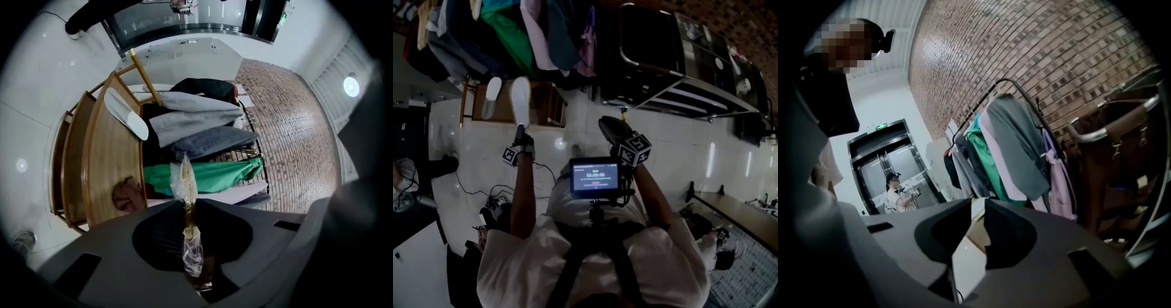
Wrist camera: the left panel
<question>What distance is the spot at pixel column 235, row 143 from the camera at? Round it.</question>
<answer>45 cm.</answer>
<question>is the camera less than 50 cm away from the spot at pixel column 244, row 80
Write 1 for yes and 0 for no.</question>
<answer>0</answer>
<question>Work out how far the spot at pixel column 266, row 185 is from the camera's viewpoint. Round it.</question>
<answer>The depth is 42 cm.</answer>
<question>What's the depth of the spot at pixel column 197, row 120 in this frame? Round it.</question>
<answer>I'd estimate 59 cm.</answer>
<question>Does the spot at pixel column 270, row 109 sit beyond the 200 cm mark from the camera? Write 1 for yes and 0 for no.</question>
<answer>0</answer>
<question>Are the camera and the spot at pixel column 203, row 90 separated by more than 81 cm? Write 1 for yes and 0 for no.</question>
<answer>0</answer>
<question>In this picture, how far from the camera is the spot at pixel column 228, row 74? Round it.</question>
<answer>Depth: 107 cm.</answer>
